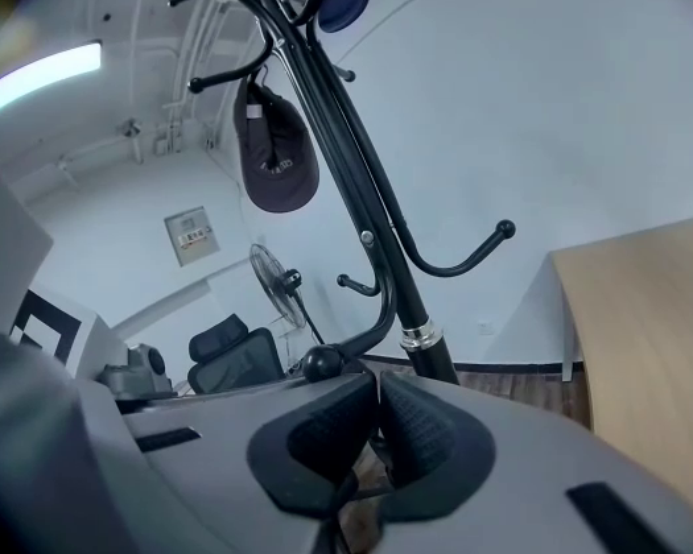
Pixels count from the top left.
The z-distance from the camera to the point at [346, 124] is one hundred seventy millimetres.
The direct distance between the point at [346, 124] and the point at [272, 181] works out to two hundred thirty-five millimetres.
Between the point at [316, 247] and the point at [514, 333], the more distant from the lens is the point at [316, 247].
